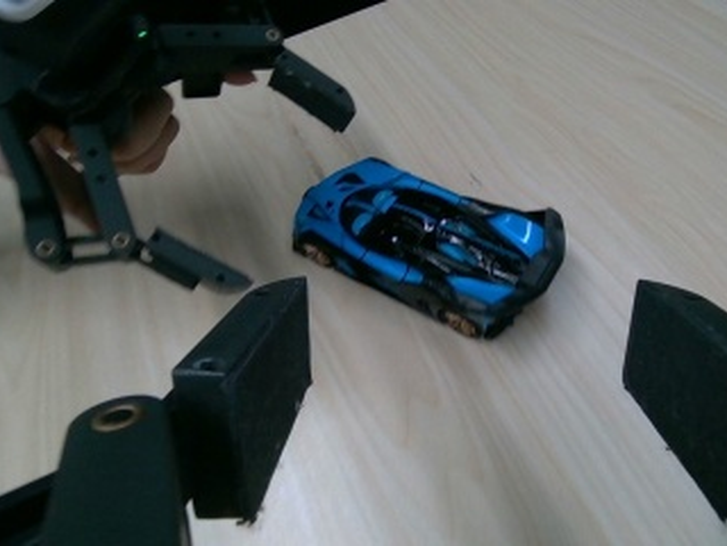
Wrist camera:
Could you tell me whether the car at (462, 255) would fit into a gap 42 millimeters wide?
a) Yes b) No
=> b
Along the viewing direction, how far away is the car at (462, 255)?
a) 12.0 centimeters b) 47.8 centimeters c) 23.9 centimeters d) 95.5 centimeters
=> c
